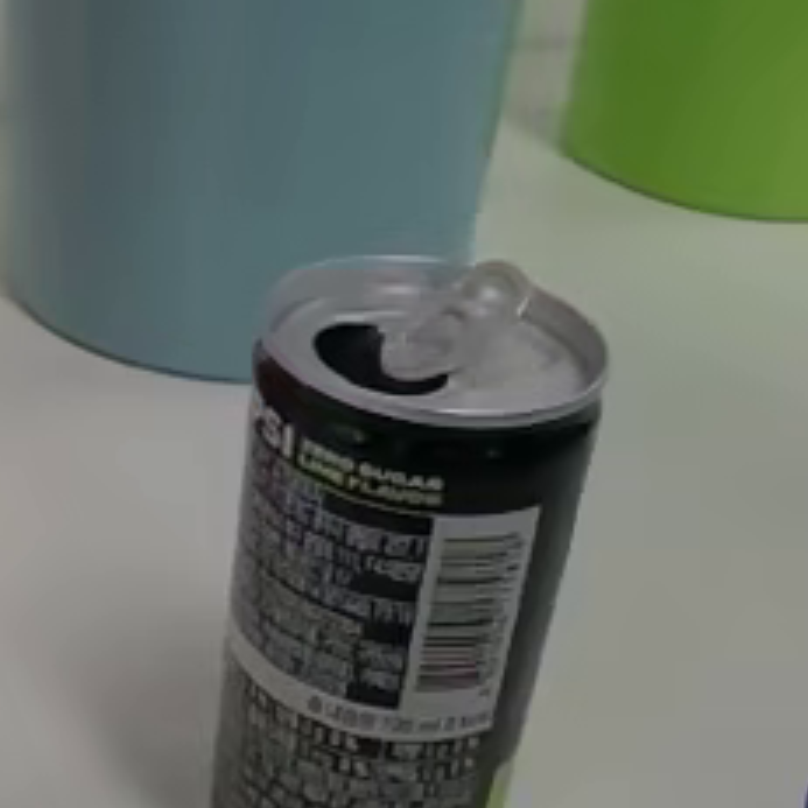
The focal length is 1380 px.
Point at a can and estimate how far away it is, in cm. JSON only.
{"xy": [414, 480], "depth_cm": 18.8}
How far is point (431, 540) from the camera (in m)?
0.192
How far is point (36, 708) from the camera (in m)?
0.278
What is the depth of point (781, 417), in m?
0.425
